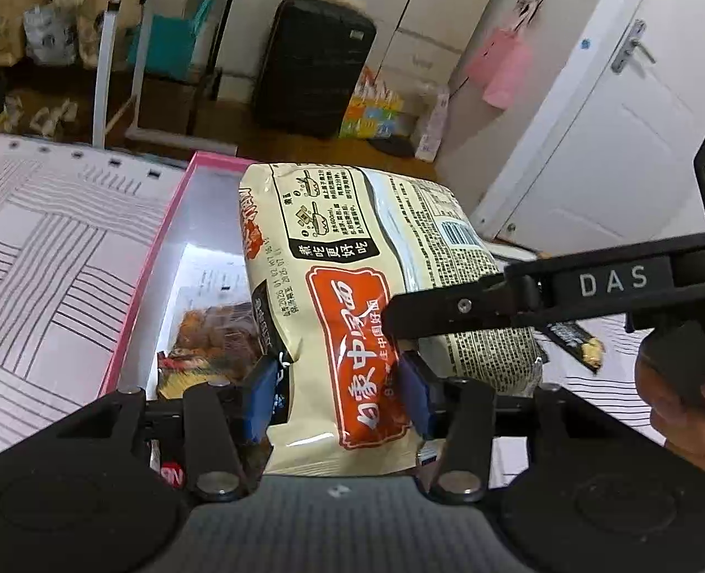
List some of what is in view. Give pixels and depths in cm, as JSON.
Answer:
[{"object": "bed", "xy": [27, 268], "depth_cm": 28.0}]

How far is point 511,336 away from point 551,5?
4.863 feet

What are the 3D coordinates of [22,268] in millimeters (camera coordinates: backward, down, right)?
(-278, -12, -289)

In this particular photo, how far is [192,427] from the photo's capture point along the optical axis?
3.05 inches

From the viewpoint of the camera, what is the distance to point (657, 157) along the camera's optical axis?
1260 millimetres

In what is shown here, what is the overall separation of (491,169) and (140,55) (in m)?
1.214

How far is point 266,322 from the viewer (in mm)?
147

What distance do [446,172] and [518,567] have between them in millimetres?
1764

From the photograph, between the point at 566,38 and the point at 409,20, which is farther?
the point at 409,20

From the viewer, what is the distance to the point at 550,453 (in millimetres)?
67

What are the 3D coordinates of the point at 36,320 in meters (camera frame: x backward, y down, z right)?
(-0.255, 0.030, -0.248)

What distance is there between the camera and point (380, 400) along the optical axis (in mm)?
139

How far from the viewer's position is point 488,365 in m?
0.166

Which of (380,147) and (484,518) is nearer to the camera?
(484,518)

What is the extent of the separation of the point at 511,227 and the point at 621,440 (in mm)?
1558

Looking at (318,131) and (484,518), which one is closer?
(484,518)

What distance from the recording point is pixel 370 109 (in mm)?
1603

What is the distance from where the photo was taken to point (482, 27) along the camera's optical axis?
1.448 meters
